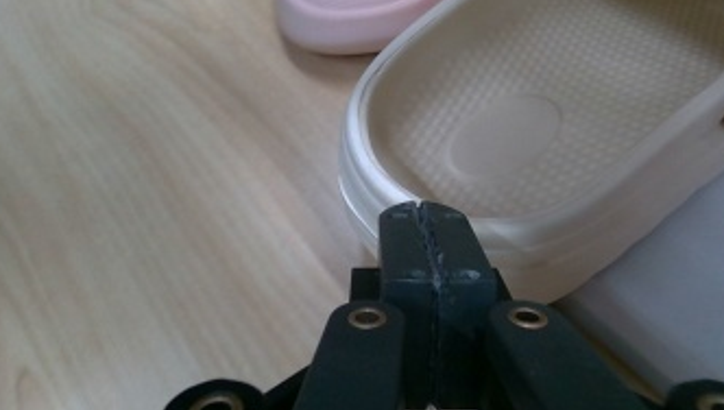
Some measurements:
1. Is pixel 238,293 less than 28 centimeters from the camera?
yes
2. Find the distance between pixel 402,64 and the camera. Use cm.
about 14.7 centimeters
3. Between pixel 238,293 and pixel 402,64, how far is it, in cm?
about 9.9 centimeters
